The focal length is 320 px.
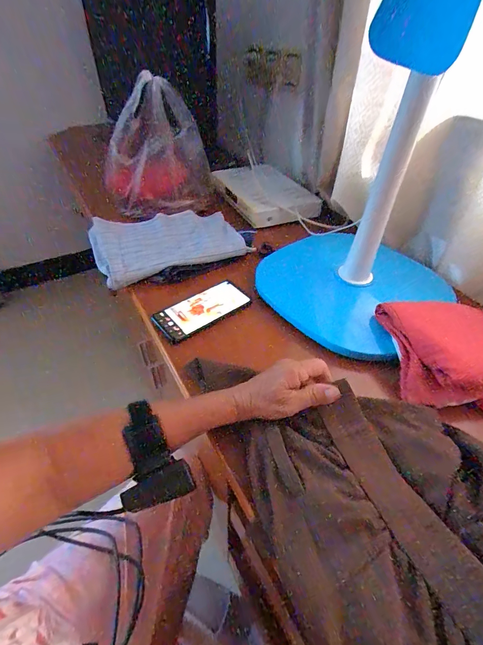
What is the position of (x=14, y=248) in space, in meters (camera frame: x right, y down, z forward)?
(-0.458, -0.150, 0.648)

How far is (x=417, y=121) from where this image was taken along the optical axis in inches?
15.18

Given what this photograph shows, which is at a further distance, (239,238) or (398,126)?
(239,238)

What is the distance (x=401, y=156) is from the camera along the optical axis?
415 millimetres

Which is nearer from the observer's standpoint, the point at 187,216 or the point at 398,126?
the point at 398,126

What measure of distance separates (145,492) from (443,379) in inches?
14.59

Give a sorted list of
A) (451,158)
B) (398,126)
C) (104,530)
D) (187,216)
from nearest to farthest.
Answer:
(398,126)
(104,530)
(451,158)
(187,216)

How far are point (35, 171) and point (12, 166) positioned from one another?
31mm

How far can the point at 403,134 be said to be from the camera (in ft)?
1.30

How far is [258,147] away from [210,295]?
0.48 metres

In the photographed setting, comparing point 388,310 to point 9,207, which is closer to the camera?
point 388,310

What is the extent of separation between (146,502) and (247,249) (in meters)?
0.47

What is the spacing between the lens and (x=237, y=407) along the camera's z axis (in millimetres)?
355

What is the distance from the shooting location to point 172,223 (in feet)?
2.27

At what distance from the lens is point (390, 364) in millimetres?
474

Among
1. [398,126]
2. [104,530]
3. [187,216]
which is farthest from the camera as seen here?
[187,216]

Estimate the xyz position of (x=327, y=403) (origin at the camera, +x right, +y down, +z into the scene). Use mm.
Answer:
(94, 88, 351)

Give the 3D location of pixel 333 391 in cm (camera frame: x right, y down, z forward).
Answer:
(10.0, 7.5, 35.0)

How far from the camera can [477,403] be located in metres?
0.40

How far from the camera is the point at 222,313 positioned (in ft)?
1.74

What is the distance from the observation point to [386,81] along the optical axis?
0.51 m

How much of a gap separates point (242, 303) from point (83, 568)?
0.42 meters

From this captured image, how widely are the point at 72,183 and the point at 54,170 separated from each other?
4.4cm
